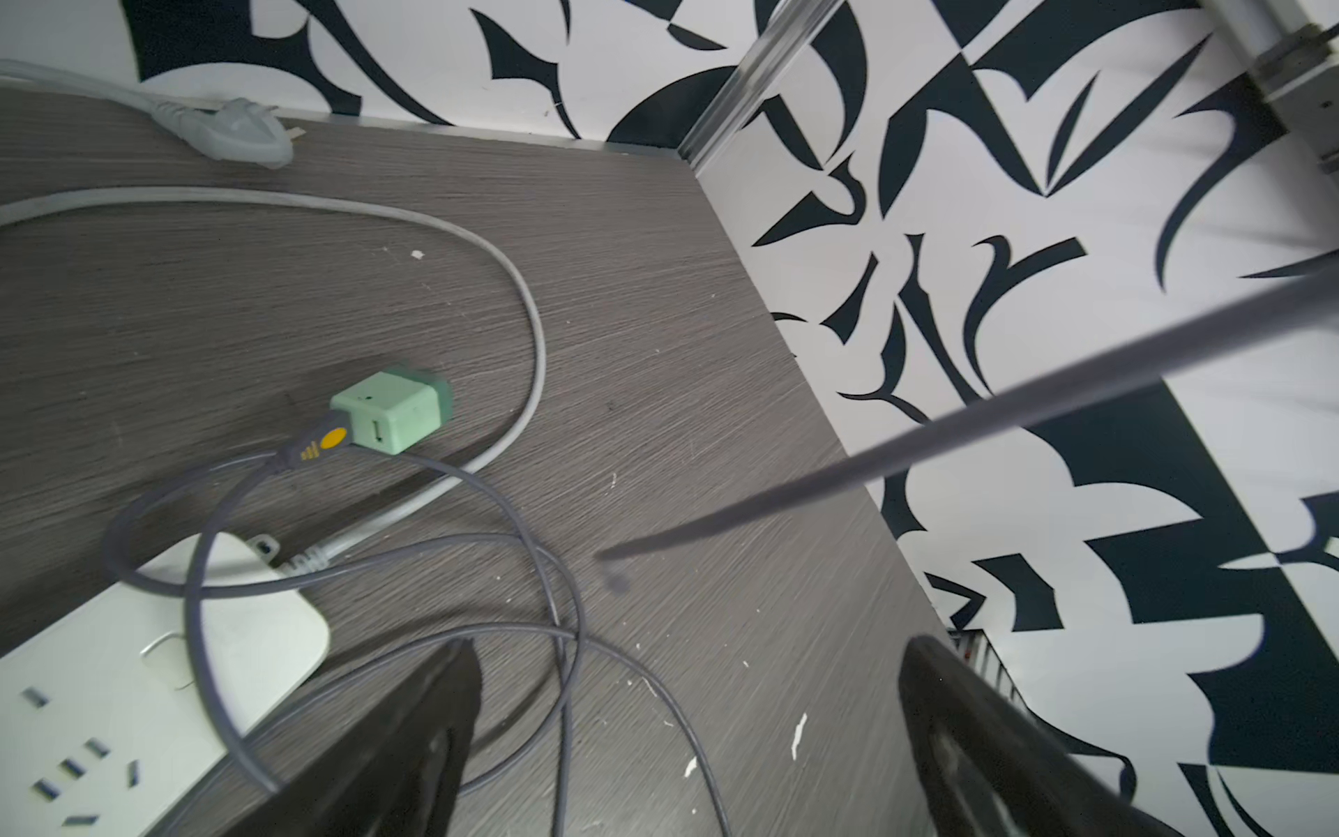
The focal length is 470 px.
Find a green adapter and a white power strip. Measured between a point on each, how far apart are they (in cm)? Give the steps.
Green adapter: pixel (397, 405), depth: about 24.5 cm
White power strip: pixel (127, 727), depth: about 16.7 cm
Offset in the image plane: about 11.8 cm
Depth offset = 24.5 - 16.7 = 7.8 cm
Total distance = sqrt(offset in the image plane^2 + depth offset^2) = sqrt(11.8^2 + 7.8^2) = 14.1 cm
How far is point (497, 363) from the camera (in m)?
0.349
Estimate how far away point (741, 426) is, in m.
0.505
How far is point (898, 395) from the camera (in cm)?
61.6
